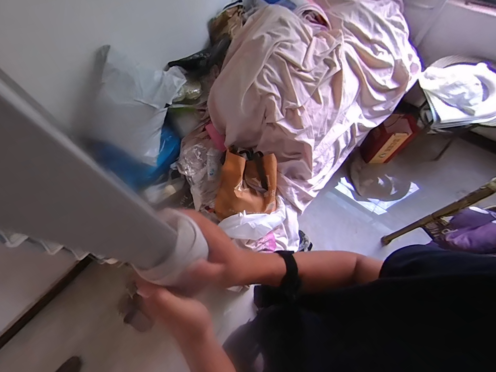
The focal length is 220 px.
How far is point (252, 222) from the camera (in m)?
0.873
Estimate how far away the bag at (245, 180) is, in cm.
97.6
